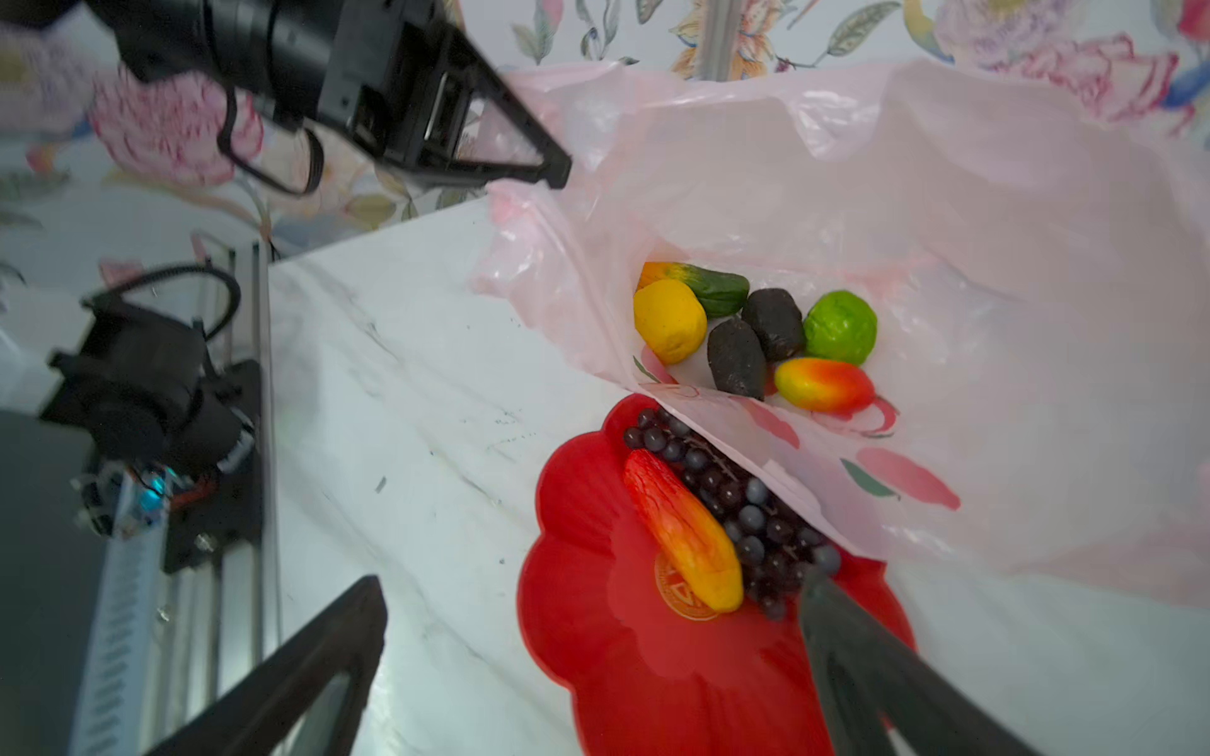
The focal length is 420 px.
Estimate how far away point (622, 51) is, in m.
0.63
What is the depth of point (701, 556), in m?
0.29
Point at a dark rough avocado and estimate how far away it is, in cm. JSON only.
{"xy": [733, 344], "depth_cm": 39.2}
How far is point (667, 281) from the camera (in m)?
0.42
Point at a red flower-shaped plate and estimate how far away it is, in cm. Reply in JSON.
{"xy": [687, 681], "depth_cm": 28.8}
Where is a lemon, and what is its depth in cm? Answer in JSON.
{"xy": [670, 316], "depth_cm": 39.7}
